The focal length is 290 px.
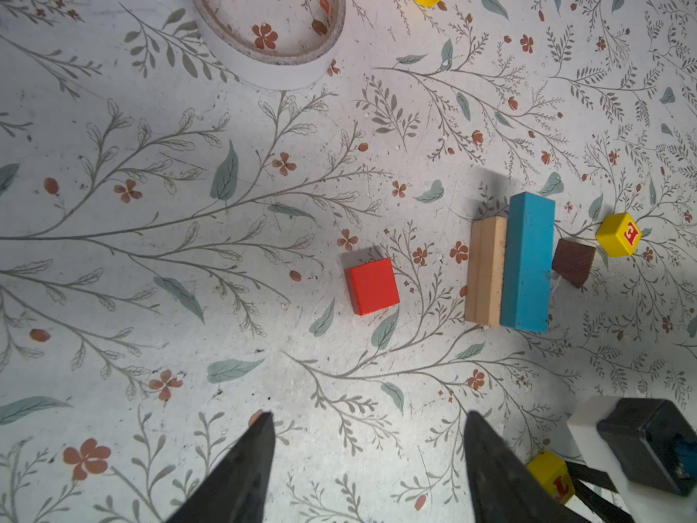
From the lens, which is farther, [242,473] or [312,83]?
[312,83]

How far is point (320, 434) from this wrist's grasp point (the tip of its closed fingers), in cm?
11.7

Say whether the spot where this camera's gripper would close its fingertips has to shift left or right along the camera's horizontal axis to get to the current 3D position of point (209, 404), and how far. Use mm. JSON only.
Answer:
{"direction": "left", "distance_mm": 86}

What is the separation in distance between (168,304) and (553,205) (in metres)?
0.261

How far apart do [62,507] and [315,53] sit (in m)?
0.267

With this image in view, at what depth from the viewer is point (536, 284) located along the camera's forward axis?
194mm

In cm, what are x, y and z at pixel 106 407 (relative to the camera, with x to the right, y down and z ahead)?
(-12.8, 7.3, 16.6)

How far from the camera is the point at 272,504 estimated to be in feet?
0.605

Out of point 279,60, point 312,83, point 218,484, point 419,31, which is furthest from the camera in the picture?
point 419,31

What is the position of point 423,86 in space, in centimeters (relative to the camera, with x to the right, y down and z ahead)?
(6.1, -13.0, 23.0)

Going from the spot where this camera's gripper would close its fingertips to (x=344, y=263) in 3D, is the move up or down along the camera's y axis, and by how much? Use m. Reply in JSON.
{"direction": "up", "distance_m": 0.050}

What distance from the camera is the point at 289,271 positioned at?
0.639 ft

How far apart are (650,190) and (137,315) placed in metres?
0.481

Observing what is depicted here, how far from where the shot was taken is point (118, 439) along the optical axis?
16.6 cm

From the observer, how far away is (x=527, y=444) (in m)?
0.239

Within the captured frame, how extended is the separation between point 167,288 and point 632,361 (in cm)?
41.6

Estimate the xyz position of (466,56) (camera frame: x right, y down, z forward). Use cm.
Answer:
(10.1, -16.3, 24.3)

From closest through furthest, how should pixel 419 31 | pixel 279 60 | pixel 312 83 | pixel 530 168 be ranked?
pixel 279 60 → pixel 312 83 → pixel 419 31 → pixel 530 168

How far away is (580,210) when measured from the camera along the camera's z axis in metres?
0.271

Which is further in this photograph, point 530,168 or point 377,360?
point 530,168

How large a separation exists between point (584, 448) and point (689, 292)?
303 millimetres

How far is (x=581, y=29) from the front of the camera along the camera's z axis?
285 mm

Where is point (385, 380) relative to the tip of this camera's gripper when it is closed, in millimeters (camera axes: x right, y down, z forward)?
(21, 29, 115)

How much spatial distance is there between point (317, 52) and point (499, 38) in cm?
18.3

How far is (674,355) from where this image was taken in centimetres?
29.9

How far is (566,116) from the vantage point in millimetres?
272

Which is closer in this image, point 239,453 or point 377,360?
point 239,453
